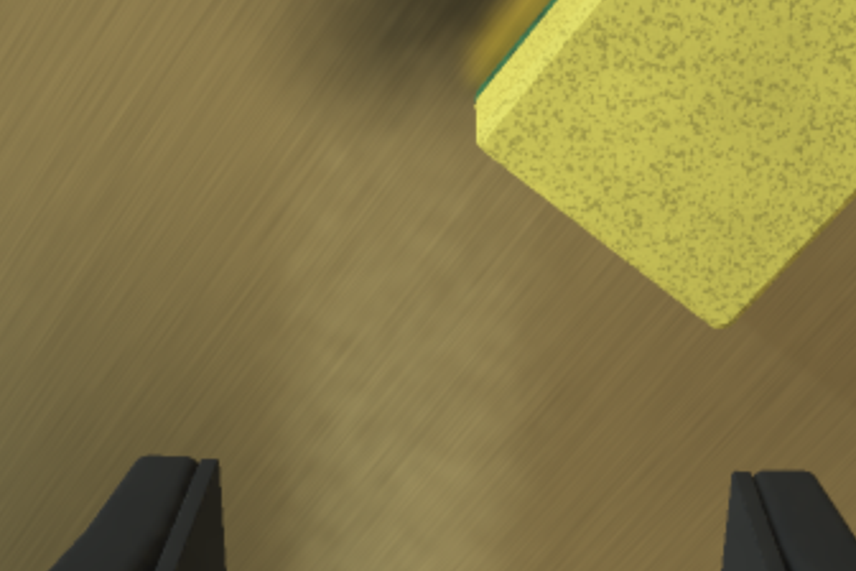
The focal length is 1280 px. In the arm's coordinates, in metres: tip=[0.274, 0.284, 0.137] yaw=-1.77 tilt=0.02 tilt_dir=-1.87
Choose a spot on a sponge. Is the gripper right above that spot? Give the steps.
Sponge: pixel (778, 8)
Going straight down, the gripper lands at: (471, 201)
Gap right in the picture ~ 0.056 m
Gap up in the picture ~ 0.050 m
Picture right, in the arm's axes = (cos(yaw), sin(yaw)) = (cos(-1.77), sin(-1.77)) = (-0.198, -0.980)
Picture up, in the arm's axes = (-sin(yaw), cos(yaw)) = (0.980, -0.198)
Move = gap right * picture right + gap up * picture up = 0.056 * (-0.198, -0.980) + 0.050 * (0.980, -0.198) = (0.038, -0.065) m
Goal = tip + move = (0.274, 0.284) + (0.038, -0.065) = (0.312, 0.219) m
Length of the move = sqrt(0.038**2 + (-0.065)**2) = 0.075 m
Lined up (within 0.02 m)? 0.075 >= 0.02, so no
